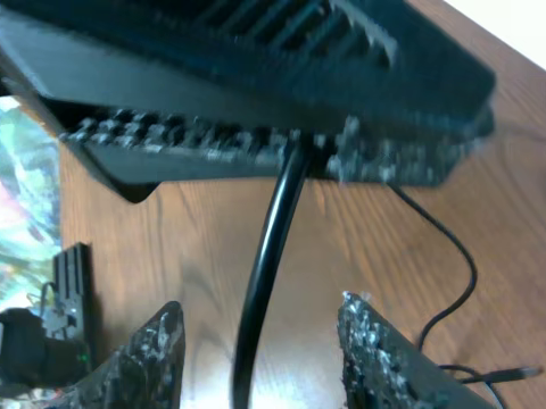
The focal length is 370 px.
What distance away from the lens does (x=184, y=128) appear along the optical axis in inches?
2.97

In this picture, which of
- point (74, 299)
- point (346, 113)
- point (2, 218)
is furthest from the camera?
point (2, 218)

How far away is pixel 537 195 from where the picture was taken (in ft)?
1.445

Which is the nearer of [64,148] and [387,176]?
[387,176]

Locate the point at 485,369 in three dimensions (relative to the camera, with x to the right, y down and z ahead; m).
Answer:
(0.211, 0.165, 0.378)

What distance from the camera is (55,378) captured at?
457mm

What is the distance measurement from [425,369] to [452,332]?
0.390 metres

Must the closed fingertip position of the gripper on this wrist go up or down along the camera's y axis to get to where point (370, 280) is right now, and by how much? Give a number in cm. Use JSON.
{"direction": "down", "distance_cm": 5.7}

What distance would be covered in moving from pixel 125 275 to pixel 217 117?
0.583 metres

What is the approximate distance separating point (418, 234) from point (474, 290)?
0.086m

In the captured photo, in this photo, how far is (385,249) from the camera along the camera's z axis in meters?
0.468

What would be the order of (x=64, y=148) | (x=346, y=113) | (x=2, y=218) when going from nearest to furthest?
(x=346, y=113)
(x=64, y=148)
(x=2, y=218)

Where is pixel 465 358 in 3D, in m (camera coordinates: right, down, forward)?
(0.197, 0.158, 0.387)

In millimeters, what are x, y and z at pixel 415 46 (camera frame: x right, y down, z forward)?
(24, -27, 63)

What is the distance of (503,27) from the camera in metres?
0.547

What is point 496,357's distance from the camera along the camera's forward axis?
1.247 ft

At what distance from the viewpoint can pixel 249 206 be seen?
0.566 m

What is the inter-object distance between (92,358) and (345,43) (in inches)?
22.82

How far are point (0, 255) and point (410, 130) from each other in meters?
1.364

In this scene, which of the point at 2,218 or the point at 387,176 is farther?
the point at 2,218

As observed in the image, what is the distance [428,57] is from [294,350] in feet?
1.417

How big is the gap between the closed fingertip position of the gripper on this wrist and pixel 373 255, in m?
0.398

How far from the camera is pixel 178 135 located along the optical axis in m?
0.076

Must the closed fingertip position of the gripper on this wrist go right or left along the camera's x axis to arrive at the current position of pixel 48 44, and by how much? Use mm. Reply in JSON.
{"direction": "left", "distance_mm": 29}

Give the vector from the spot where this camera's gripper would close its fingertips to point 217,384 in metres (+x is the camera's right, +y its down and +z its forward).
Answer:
(-0.063, 0.190, 0.360)

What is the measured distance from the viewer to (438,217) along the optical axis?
46.5 centimetres

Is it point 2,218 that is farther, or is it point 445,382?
point 2,218
